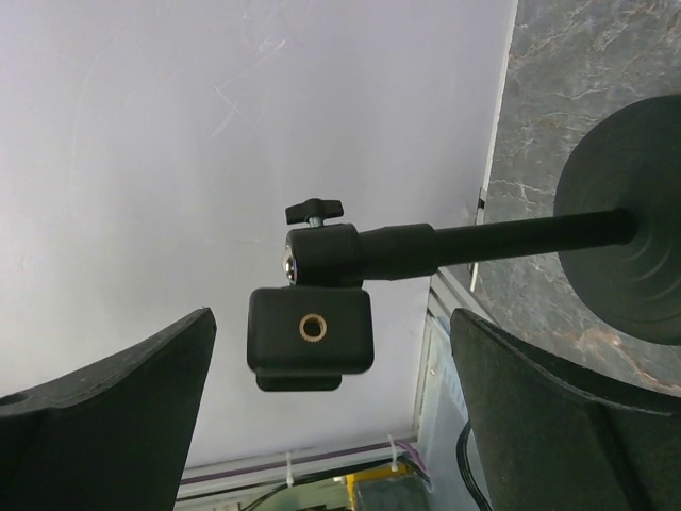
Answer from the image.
Find the distance between pixel 583,258 and the camera.

About 223 millimeters

Need depth of pixel 61,410 from the camera.

About 64 millimeters

Estimate the camera's range to pixel 194,278.

About 416 millimeters

Checking: how far is pixel 216,100 from my camera right now?

About 344 millimeters

